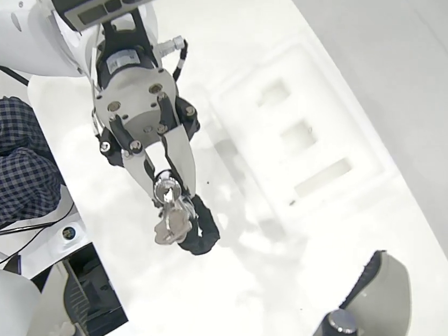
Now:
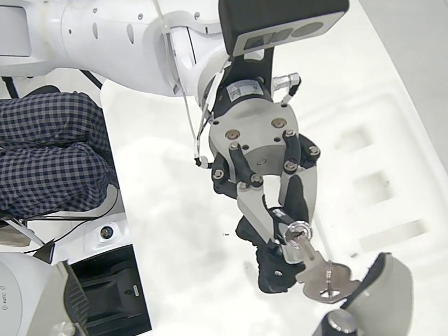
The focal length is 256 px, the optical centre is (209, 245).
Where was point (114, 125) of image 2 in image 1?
[46, 123]
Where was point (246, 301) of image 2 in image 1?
[205, 267]
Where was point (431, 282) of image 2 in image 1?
[367, 214]
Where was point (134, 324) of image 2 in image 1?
[116, 318]
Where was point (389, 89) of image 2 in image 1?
[299, 38]
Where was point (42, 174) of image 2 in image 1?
out of view
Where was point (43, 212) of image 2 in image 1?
out of view
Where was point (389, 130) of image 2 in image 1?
[305, 78]
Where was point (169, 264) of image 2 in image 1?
[128, 248]
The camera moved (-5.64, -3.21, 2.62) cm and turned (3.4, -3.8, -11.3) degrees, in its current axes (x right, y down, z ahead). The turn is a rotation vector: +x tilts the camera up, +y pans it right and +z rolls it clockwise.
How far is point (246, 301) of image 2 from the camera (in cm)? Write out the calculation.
Same point in image 1: (205, 267)
Lens distortion: small
Corrected for the turn = (205, 267) rotated by (-3.4, 3.8, 11.3) degrees = (216, 283)
Parallax in x = 216 - 246 = -30 px
Pixels from centre = 216 - 209 = 7 px
Depth = (focal length * move right - pixels from centre * move ahead) / parallax = (256 * (-5.64) - 7 * 2.62) / (-30) = (-1443.84 - 18.34) / (-30) = -1462.18 / (-30) = 48.7 cm
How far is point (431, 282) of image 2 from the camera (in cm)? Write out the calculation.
Same point in image 1: (367, 214)
Lens distortion: too large to triangulate
Depth by eye ~ 40.3 cm
